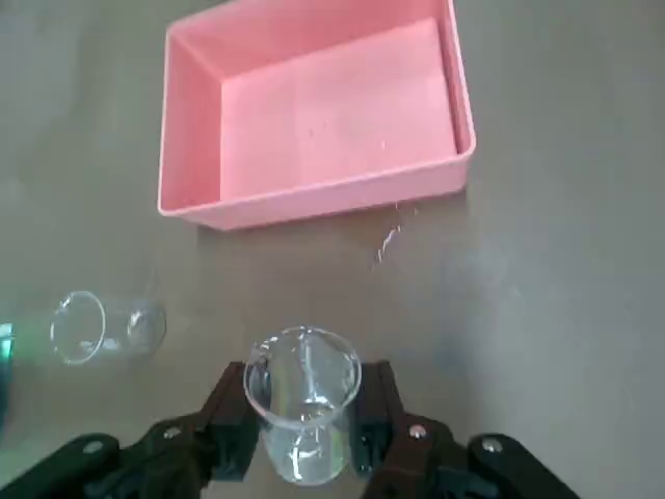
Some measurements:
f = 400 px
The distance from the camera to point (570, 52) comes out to 42.3 cm.
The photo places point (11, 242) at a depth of 63.5 cm.
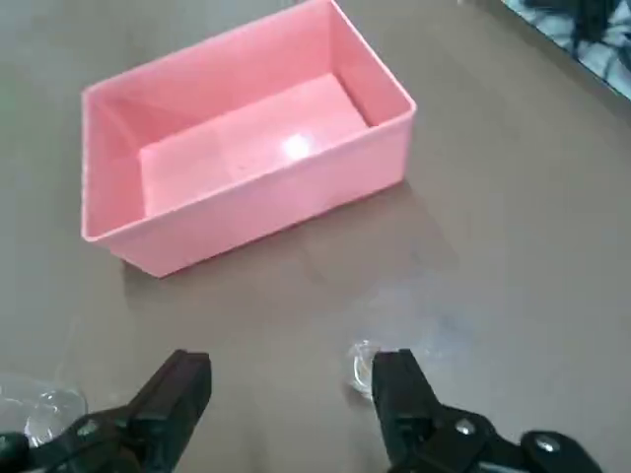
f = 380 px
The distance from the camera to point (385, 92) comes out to 39.0 cm.
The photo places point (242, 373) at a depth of 35.1 cm.
